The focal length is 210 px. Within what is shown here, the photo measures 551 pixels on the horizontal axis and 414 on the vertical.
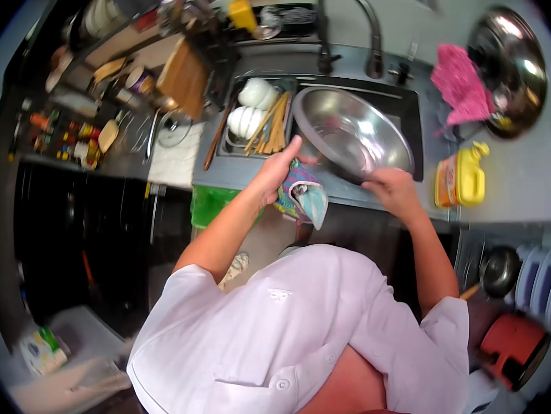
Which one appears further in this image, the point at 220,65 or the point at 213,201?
the point at 213,201

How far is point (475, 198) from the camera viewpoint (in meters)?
0.349

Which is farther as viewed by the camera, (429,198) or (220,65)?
(220,65)

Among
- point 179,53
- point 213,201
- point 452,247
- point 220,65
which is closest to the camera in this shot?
point 179,53

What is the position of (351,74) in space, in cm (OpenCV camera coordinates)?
(28.4, -49.5, 64.4)

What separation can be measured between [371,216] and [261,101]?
1044 millimetres

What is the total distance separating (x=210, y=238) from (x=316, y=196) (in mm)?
218

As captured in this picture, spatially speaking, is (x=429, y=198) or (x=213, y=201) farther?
(x=213, y=201)

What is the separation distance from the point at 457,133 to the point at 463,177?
0.269 metres

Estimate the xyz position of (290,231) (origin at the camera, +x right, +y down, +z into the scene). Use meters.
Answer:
(0.102, 0.172, 1.464)

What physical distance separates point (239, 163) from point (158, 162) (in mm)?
370

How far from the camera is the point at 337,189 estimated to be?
0.619 meters

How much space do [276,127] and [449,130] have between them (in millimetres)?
558

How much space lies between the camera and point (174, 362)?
0.480ft

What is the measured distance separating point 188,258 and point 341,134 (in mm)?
528

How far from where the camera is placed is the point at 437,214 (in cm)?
53.6

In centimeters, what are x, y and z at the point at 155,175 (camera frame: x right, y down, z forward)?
(-49.1, -12.9, 75.8)

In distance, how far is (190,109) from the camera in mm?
600

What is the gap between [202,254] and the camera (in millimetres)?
369

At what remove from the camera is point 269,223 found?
59.27 inches

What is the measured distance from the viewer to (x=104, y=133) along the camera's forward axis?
817 millimetres

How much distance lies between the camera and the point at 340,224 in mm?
1311

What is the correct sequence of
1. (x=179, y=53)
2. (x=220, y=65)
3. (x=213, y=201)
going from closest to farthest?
(x=179, y=53)
(x=220, y=65)
(x=213, y=201)
